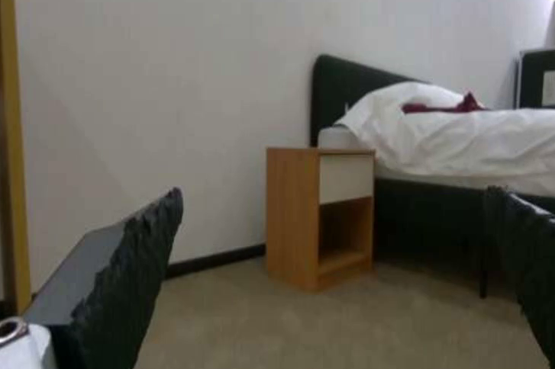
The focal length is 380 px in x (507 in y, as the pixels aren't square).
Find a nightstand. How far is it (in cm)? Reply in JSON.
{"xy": [318, 187], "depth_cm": 147.2}
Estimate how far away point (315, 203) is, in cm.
148.4
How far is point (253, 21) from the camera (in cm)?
183.2
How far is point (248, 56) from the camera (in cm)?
182.9
